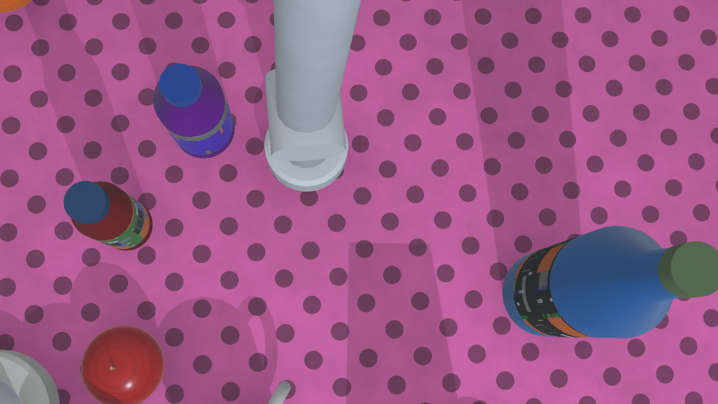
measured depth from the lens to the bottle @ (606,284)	0.523m
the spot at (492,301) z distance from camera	0.740m
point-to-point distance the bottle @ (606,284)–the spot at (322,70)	0.227m
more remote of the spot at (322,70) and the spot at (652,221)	The spot at (652,221)
